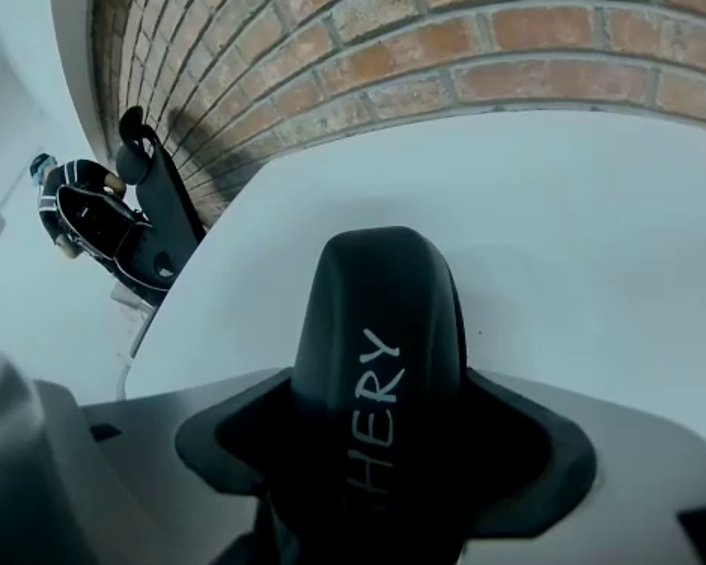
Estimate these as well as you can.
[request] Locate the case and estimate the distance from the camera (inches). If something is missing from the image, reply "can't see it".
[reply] (378,374), 3 in
